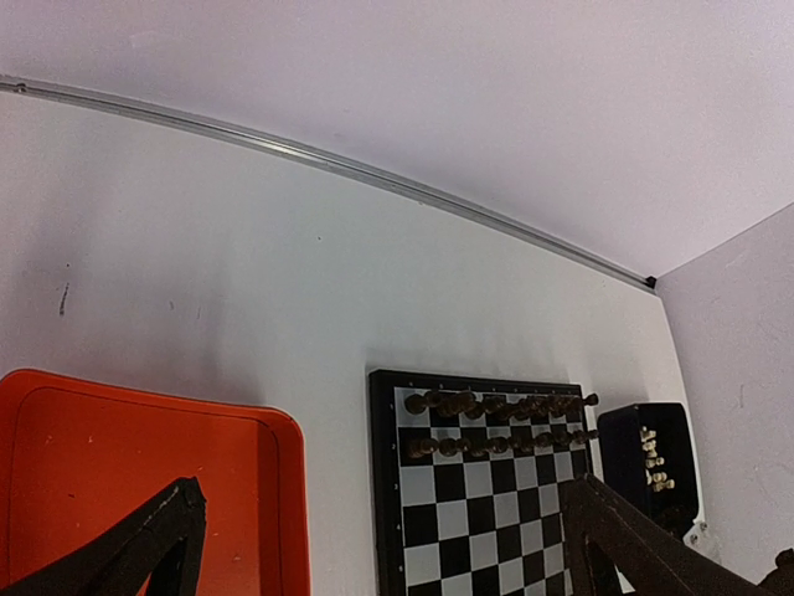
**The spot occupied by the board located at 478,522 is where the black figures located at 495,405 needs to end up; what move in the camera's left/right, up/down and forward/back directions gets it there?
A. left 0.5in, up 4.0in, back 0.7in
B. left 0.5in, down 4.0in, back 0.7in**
B. left 0.5in, down 4.0in, back 0.7in

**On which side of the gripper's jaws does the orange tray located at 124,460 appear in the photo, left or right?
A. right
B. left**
B. left

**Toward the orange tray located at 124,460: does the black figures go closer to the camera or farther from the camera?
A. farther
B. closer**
B. closer

